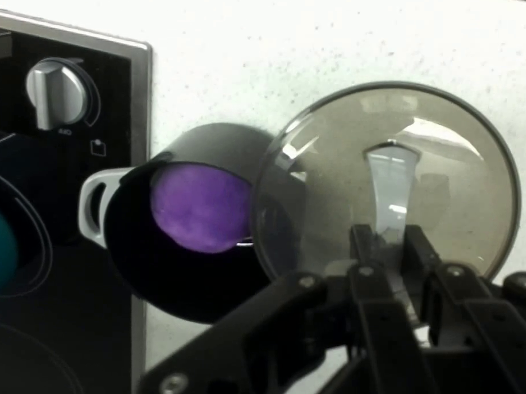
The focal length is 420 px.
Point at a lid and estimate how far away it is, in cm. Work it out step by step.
Pixel: (388, 159)
Edge pixels: (258, 179), (517, 179)
Size in the image = 517 − 258 = 259 px
Actual size ≈ 10.5 cm
Depth = focal length × actual size / size in the image = 420 × 10.5 / 259 = 17.0 cm
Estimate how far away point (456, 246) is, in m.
0.18
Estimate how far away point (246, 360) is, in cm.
9.2
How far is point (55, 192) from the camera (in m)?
0.33
